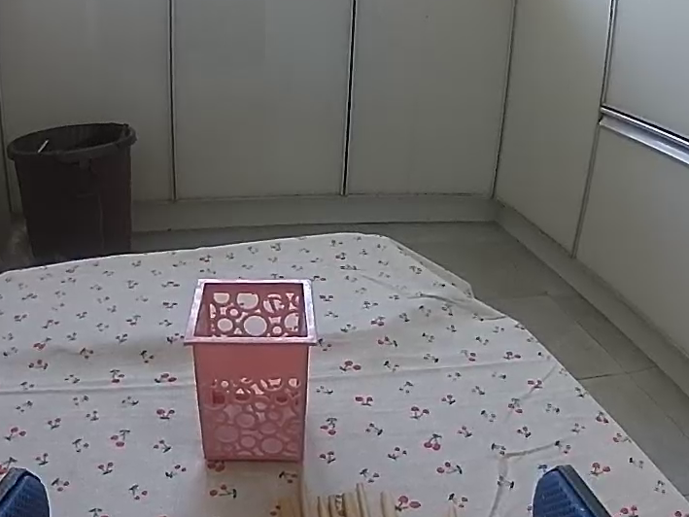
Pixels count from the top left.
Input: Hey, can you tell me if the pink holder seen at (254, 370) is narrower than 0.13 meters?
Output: yes
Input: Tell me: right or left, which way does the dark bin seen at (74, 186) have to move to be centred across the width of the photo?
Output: right
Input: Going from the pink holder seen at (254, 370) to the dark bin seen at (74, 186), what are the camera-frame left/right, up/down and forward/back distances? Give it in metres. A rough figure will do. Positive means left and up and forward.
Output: [0.38, 0.26, 0.67]
